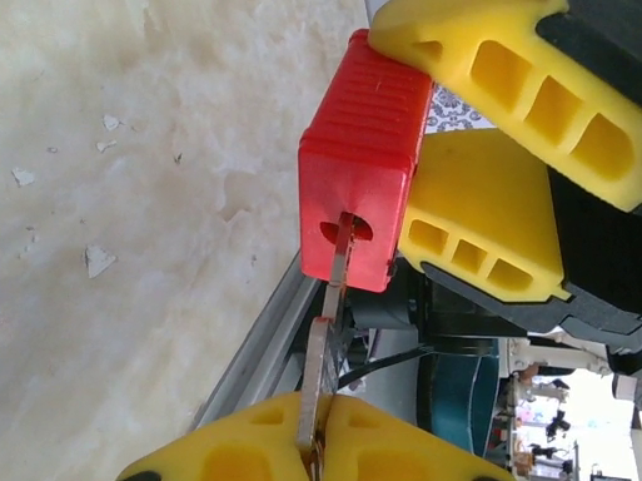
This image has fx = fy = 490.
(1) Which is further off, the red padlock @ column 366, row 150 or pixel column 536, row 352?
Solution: pixel column 536, row 352
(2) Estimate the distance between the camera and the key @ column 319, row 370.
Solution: about 77 millimetres
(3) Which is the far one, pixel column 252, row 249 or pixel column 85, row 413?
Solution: pixel column 252, row 249
